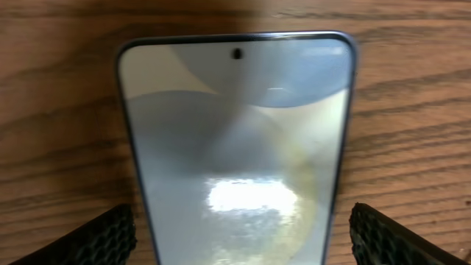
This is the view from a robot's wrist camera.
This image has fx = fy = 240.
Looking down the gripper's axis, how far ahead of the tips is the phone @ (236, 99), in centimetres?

1.2 centimetres

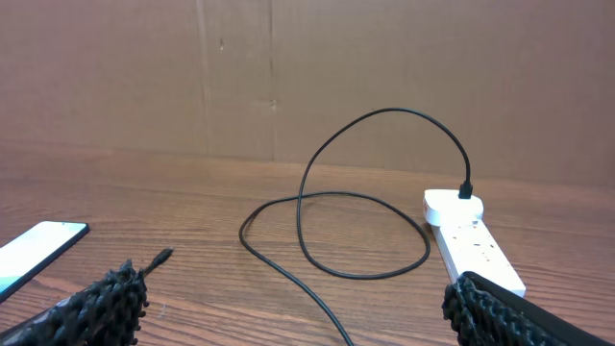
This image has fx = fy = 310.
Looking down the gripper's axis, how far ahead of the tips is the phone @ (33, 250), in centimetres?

23.1 centimetres

